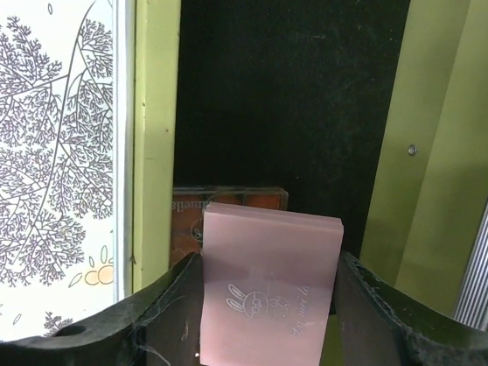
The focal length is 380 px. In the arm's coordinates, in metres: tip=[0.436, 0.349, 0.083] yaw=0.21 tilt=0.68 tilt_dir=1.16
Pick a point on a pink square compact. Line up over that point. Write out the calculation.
Pink square compact: pixel (268, 292)
Spot straight below the gripper: (269, 259)
Gap right in the picture ≈ -0.006 m
Gap up in the picture ≈ -0.006 m
Picture right, in the arm's axes = (cos(yaw), sin(yaw)) = (cos(0.21), sin(0.21)) = (0.978, 0.208)
Picture up, in the arm's axes = (-sin(yaw), cos(yaw)) = (-0.208, 0.978)
Move = gap right * picture right + gap up * picture up = -0.006 * (0.978, 0.208) + (-0.006) * (-0.208, 0.978) = (-0.005, -0.007) m
Goal = tip + move = (0.436, 0.349) + (-0.005, -0.007) = (0.431, 0.342) m
Distance to move = sqrt((-0.005)^2 + (-0.007)^2) = 0.009 m
Already lined up (within 0.02 m)? 0.009 < 0.02, so yes
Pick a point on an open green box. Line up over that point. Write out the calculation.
Open green box: pixel (155, 130)
Spot straight below the gripper: (269, 259)
Gap right in the picture ≈ -0.037 m
Gap up in the picture ≈ 0.052 m
Picture right, in the arm's axes = (cos(yaw), sin(yaw)) = (cos(0.21), sin(0.21)) = (0.978, 0.208)
Picture up, in the arm's axes = (-sin(yaw), cos(yaw)) = (-0.208, 0.978)
Move = gap right * picture right + gap up * picture up = -0.037 * (0.978, 0.208) + 0.052 * (-0.208, 0.978) = (-0.047, 0.043) m
Goal = tip + move = (0.436, 0.349) + (-0.047, 0.043) = (0.389, 0.392) m
Distance to move = sqrt((-0.047)^2 + 0.043^2) = 0.064 m
Already lined up (within 0.02 m)? 0.064 >= 0.02, so no
